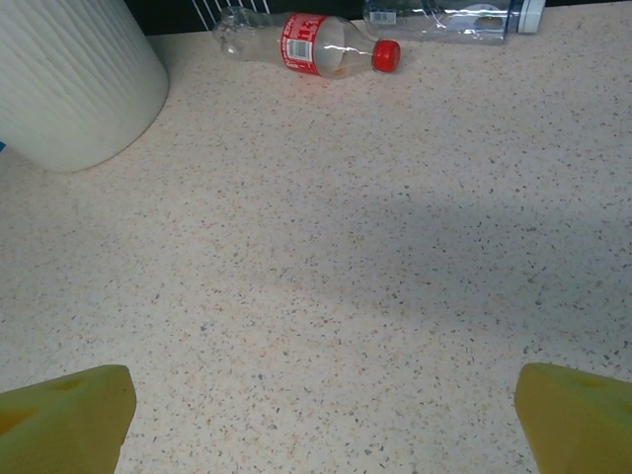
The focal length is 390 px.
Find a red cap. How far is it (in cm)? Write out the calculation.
Pixel: (387, 53)
Opposite edges: (374, 54), (399, 58)
Apparent size = √((399 - 374)² + (58 - 54)²) = 25 px
True size ≈ 2.7 cm
Depth = focal length · true size / apparent size = 390 · 2.7 / 25 = 42.1 cm
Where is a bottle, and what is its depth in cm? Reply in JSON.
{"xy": [319, 44], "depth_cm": 40.8}
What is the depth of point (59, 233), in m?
0.447
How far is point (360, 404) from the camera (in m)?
0.275
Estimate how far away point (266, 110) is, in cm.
45.5
